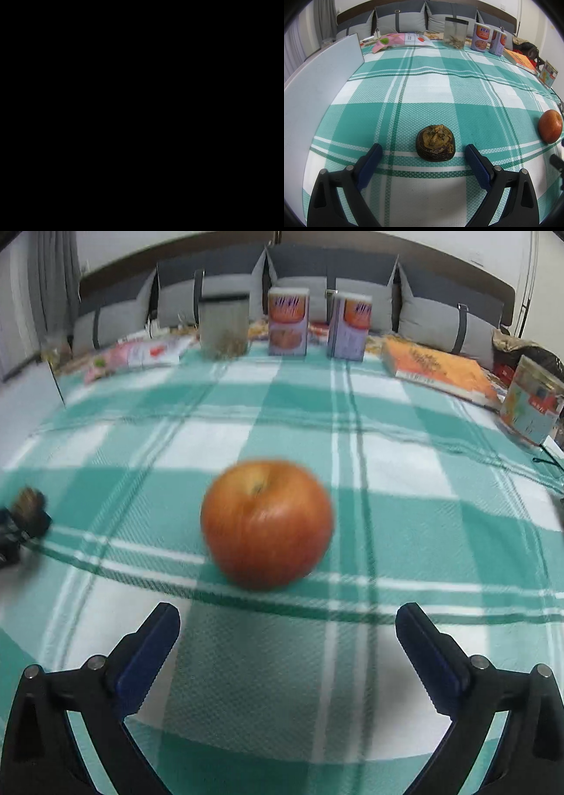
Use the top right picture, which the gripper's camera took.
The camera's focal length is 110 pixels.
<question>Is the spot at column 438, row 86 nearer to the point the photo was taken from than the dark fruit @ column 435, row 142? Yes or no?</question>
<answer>No</answer>
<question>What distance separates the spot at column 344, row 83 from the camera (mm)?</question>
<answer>The spot at column 344, row 83 sits about 194 mm away.</answer>
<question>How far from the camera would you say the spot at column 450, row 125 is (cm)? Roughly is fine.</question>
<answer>Close to 13 cm.</answer>
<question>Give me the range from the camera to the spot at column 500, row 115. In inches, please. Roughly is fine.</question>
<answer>Depth: 5 in.</answer>
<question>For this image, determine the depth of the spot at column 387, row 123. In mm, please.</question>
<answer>133 mm, roughly.</answer>
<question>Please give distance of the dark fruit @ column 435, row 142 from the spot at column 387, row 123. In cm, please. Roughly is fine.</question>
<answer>Roughly 7 cm in a straight line.</answer>
